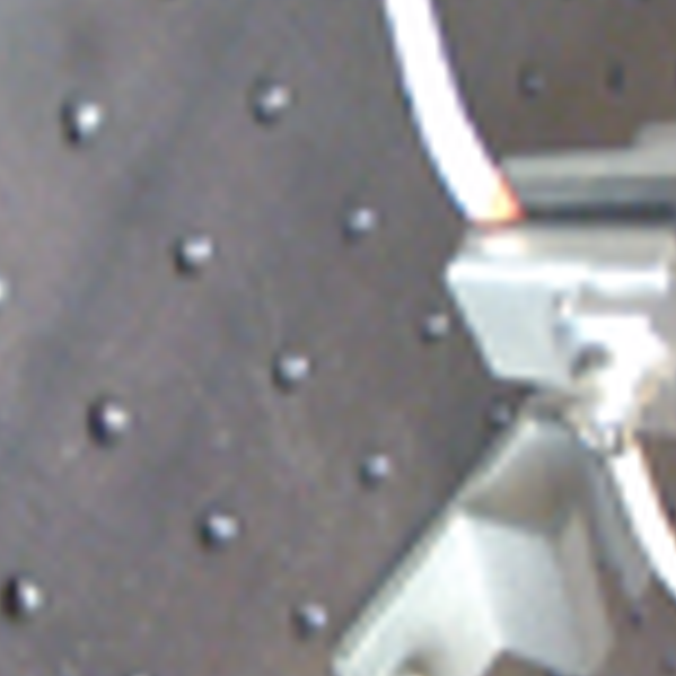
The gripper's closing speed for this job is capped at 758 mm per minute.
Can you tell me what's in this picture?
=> A blurry close-up shows pale, angular metallic-looking parts and a curved white cable-like strip with an orange tip, against a dark surface dotted with small round bumps or studs.
Say the depth of pixel (513, 13). In cm, please.
=> 19.7 centimeters
what depth is the point at pixel (469, 601) at
In cm, please.
=> 18.9 centimeters
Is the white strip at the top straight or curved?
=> It is curved, bending down toward the right.
From the camera, how far is pixel (188, 373), in cm?
=> 15.1 centimeters
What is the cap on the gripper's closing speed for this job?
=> The closing speed is capped at 758 mm per minute.
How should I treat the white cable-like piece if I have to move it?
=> Move it gently, without pulling or sharply bending it, since it seems to run right up to the pale part.
